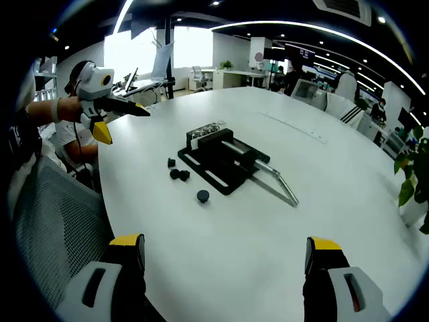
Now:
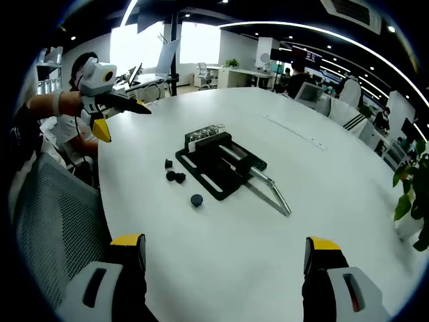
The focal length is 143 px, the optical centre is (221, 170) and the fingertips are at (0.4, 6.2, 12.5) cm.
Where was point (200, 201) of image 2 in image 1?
[206, 197]
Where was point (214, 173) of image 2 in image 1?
[218, 169]
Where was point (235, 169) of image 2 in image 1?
[239, 164]
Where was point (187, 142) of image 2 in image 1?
[189, 140]
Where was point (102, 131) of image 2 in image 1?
[103, 133]
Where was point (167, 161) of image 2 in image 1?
[169, 160]
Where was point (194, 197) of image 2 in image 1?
[200, 193]
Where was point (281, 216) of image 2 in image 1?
[288, 207]
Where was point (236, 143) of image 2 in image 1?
[237, 139]
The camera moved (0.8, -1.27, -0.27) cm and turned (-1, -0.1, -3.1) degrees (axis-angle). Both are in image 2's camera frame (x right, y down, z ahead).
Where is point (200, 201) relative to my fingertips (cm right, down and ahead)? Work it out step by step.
Same point in image 1: (206, 197)
Lens distortion: small
Corrected for the turn = (206, 197) rotated by (1, 0.1, 3.1) degrees = (205, 194)
Disparity in y = 194 - 201 = -7 px, too small to triangulate
Estimated depth ≈ 21.0 cm
Right of the camera ≈ -3.2 cm
Down from the camera ≈ 4.8 cm
From the fingertips = (right, down, depth) - fingertips = (-3.2, 4.8, 21.0) - (0.4, 6.2, 12.5) = (-3.6, -1.4, 8.5) cm
If I closed now, would that point be between the fingertips? no
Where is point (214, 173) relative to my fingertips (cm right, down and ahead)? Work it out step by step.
Same point in image 1: (218, 169)
Lens distortion: small
Corrected for the turn = (218, 169) rotated by (1, 0.1, 3.1) degrees = (218, 166)
Disparity in y = 166 - 173 = -7 px, too small to triangulate
Estimated depth ≈ 25.6 cm
Right of the camera = (x - centre x) · depth / focal length = (214 - 221) · 25.6 / 143 = -1.3 cm
Down from the camera = (y - centre y) · depth / focal length = (173 - 170) · 25.6 / 143 = 0.5 cm
From the fingertips = (right, down, depth) - fingertips = (-1.3, 0.5, 25.6) - (0.4, 6.2, 12.5) = (-1.7, -5.7, 13.1) cm
If I closed now, would that point be between the fingertips? no
